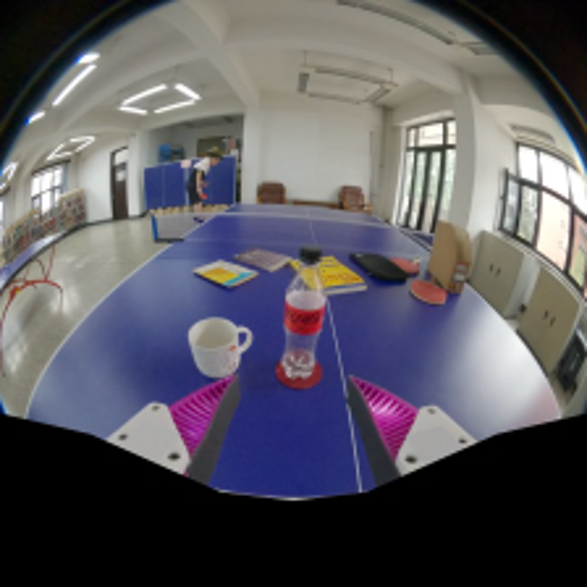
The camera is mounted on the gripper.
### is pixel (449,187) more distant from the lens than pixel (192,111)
nope

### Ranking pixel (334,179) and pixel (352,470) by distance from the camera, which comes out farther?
pixel (334,179)

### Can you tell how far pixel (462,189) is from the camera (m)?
2.33 metres

